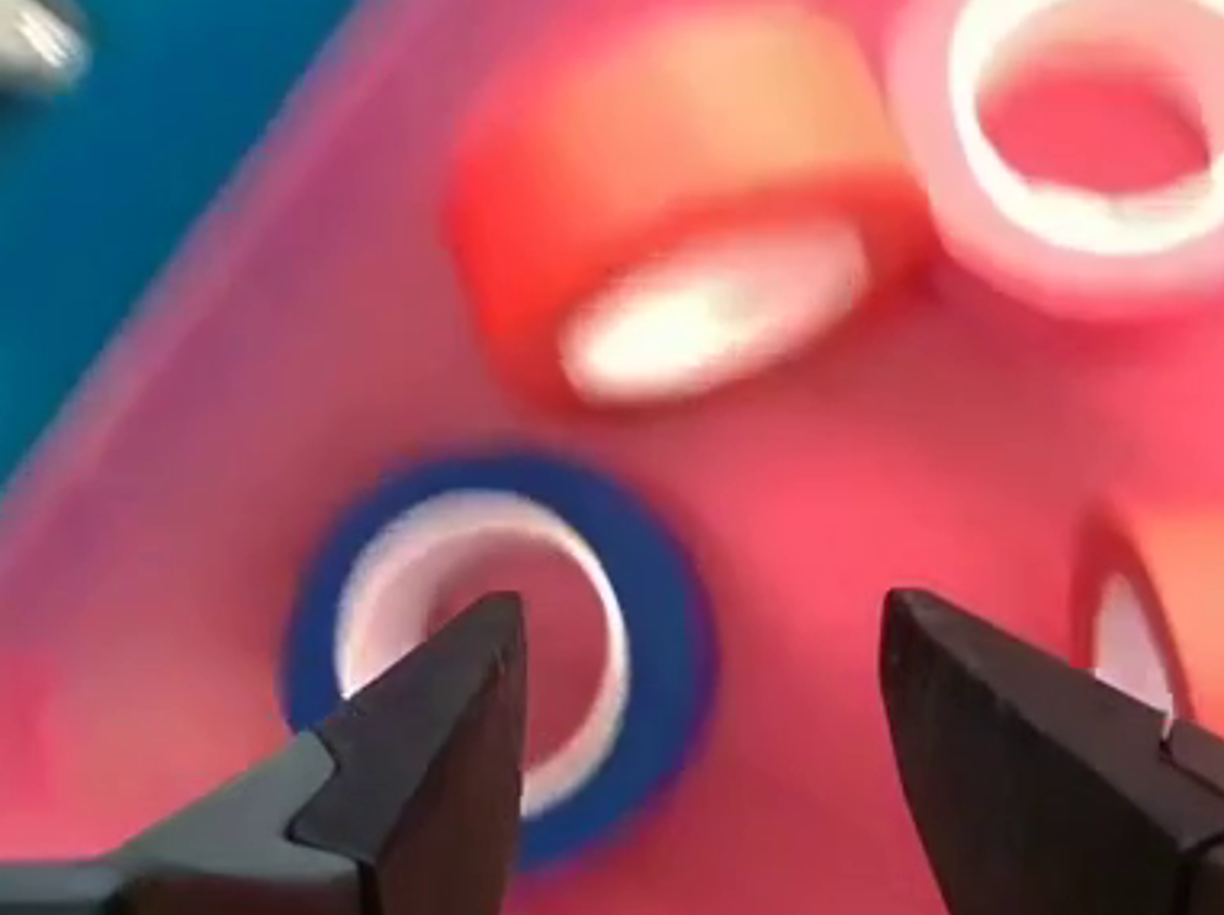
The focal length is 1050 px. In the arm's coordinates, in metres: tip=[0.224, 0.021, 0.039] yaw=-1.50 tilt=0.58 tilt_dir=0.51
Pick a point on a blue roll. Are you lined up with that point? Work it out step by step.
Blue roll: pixel (663, 656)
Where the gripper would land: (798, 648)
Error right in the picture: about -0.018 m
Error up in the picture: about -0.001 m
Picture right, in the arm's axes = (cos(yaw), sin(yaw)) = (cos(-1.50), sin(-1.50)) = (0.071, -0.997)
Picture up, in the arm's axes = (-sin(yaw), cos(yaw)) = (0.997, 0.071)
Move = error right * picture right + error up * picture up = -0.018 * (0.071, -0.997) + (-0.001) * (0.997, 0.071) = (-0.002, 0.018) m
Target = tip + move = (0.224, 0.021) + (-0.002, 0.018) = (0.222, 0.039) m
Distance to move = sqrt((-0.002)^2 + 0.018^2) = 0.018 m
Lined up (within 0.02 m)? 0.018 < 0.02, so yes
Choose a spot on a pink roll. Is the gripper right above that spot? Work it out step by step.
Pink roll: pixel (1116, 85)
Where the gripper would land: (798, 648)
Error right in the picture: about 0.051 m
Error up in the picture: about 0.087 m
Picture right, in the arm's axes = (cos(yaw), sin(yaw)) = (cos(-1.50), sin(-1.50)) = (0.071, -0.997)
Picture up, in the arm's axes = (-sin(yaw), cos(yaw)) = (0.997, 0.071)
Move = error right * picture right + error up * picture up = 0.051 * (0.071, -0.997) + 0.087 * (0.997, 0.071) = (0.090, -0.045) m
Target = tip + move = (0.224, 0.021) + (0.090, -0.045) = (0.314, -0.024) m
Distance to move = sqrt(0.090^2 + (-0.045)^2) = 0.101 m
Lined up (within 0.02 m)? 0.101 >= 0.02, so no
